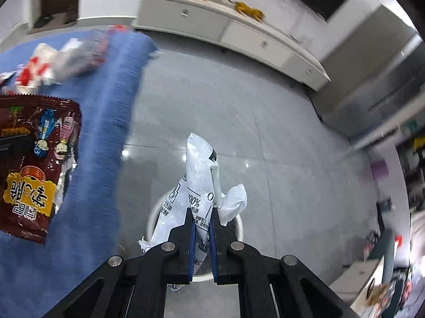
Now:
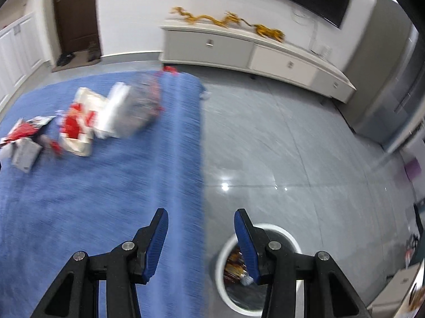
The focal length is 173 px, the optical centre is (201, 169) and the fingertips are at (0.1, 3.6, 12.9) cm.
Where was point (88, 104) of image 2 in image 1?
[43, 57]
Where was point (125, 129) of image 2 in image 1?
[65, 76]
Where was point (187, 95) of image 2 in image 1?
[132, 51]
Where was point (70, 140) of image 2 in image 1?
[22, 87]
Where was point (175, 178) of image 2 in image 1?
[98, 118]
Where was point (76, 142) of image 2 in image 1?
[26, 88]
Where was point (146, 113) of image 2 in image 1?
[87, 63]
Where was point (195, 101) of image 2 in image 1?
[139, 56]
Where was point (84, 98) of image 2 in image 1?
[41, 52]
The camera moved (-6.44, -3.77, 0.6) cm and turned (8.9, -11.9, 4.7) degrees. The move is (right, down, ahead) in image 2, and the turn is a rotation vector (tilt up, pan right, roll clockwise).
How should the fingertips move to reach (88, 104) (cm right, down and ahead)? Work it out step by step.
Match in image 1: (43, 57)
Lens distortion: too large to triangulate
Depth ~ 22.9 cm
Right of the camera ~ -18.9 cm
Down from the camera ~ -11.0 cm
From the fingertips = (right, down, depth) - fingertips = (-18.9, -11.0, 22.9) - (0.1, 3.6, 12.9) = (-19.0, -14.6, 10.0) cm
Between the fingers? no
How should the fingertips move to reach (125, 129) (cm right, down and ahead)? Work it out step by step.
Match in image 1: (65, 76)
Lens distortion: too large to triangulate
Depth ~ 23.9 cm
Right of the camera ~ -11.4 cm
Down from the camera ~ -6.1 cm
From the fingertips = (right, down, depth) - fingertips = (-11.4, -6.1, 23.9) - (0.1, 3.6, 12.9) = (-11.5, -9.7, 11.0) cm
Between the fingers? no
